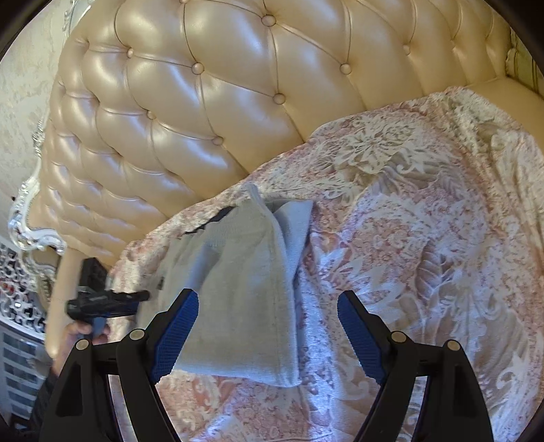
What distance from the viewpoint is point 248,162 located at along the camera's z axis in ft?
1.37

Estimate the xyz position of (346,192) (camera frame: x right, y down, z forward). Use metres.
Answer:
(0.083, -0.033, 0.231)

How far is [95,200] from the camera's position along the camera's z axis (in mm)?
465

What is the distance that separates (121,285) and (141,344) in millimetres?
555

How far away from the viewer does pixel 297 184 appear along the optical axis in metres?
0.28

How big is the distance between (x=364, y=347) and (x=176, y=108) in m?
0.42

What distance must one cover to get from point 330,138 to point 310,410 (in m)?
0.35

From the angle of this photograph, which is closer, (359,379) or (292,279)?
(359,379)

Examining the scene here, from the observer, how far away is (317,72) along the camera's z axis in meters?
0.29

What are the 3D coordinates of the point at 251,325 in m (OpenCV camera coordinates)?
(-0.018, 0.092, 0.172)

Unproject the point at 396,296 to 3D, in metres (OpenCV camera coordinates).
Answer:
(0.100, 0.059, 0.143)

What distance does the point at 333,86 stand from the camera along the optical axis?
310 mm

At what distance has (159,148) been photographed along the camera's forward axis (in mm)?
379

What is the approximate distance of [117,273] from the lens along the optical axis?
1.708 feet

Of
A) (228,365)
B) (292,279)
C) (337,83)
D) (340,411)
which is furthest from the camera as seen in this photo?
(337,83)

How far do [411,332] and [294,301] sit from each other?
10.2 cm

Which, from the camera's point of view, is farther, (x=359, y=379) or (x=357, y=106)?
(x=357, y=106)

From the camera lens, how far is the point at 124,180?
43.0 centimetres

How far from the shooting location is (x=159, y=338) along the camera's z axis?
0.06 m

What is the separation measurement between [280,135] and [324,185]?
17.6cm

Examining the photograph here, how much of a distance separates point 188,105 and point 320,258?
1.098ft

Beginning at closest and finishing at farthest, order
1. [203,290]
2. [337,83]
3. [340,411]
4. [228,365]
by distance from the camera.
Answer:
[340,411], [228,365], [203,290], [337,83]

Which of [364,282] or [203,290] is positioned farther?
[203,290]
